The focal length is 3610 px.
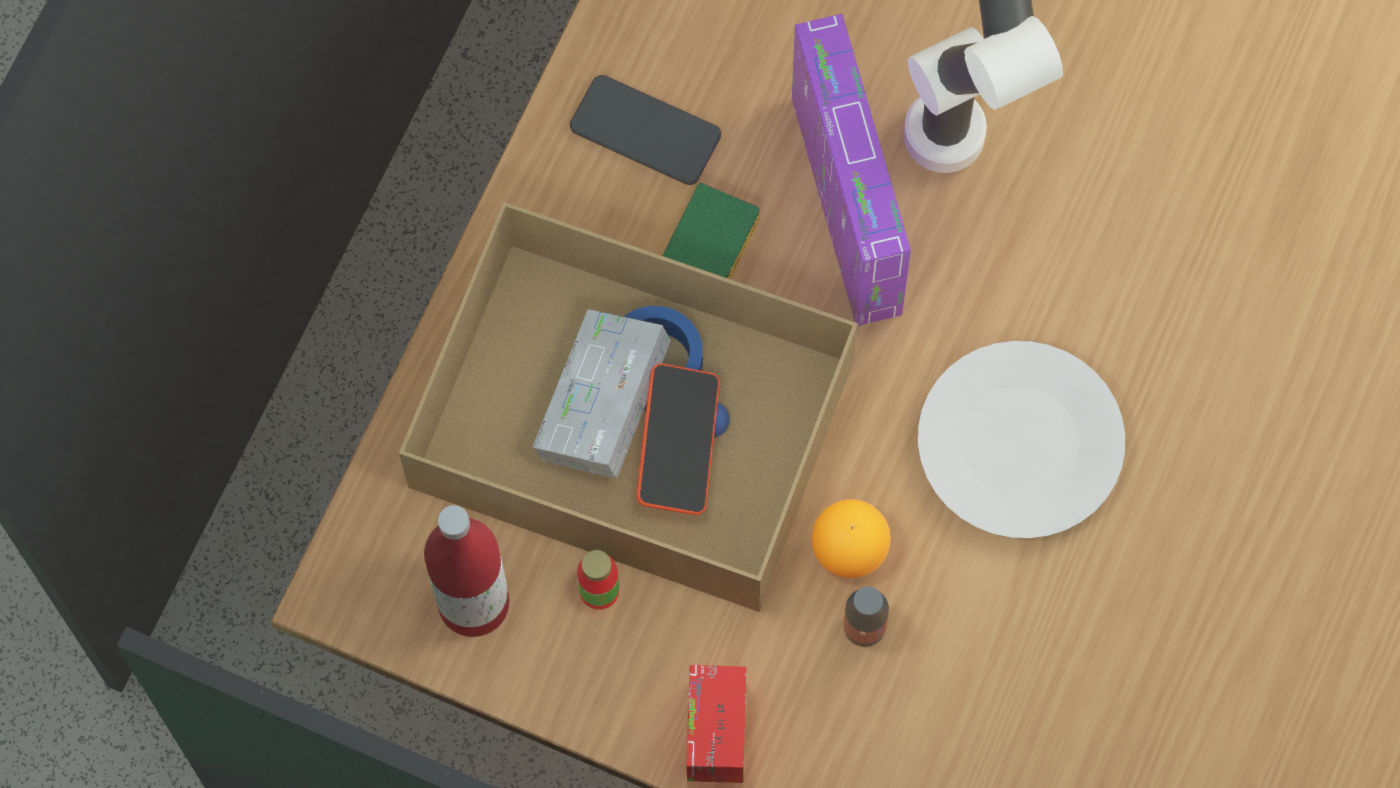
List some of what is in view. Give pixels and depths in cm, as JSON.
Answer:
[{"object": "box", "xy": [601, 393], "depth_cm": 380.0}, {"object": "bottle", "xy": [598, 580], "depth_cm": 374.3}]

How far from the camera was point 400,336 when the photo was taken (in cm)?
473.9

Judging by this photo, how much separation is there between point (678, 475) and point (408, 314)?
3.424ft

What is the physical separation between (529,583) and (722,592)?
20.7 centimetres

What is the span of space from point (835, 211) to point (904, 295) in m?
0.117

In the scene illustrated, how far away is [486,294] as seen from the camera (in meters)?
3.909

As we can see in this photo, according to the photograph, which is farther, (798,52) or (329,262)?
(329,262)

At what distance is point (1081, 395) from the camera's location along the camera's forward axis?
3.888 meters

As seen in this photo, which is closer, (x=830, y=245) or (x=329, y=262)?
(x=830, y=245)

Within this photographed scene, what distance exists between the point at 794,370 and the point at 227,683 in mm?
853

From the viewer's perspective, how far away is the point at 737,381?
3904 mm

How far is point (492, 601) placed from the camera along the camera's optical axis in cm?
372.5

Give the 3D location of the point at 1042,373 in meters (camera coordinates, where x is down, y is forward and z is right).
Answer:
(-0.022, 3.898, 0.369)

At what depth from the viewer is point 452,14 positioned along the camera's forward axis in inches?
189.93

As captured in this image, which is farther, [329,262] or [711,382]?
[329,262]

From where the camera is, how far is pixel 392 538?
385.3cm

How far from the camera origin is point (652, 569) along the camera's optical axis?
150.40 inches

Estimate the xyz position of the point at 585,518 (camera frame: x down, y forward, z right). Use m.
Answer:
(0.129, 3.733, -0.118)
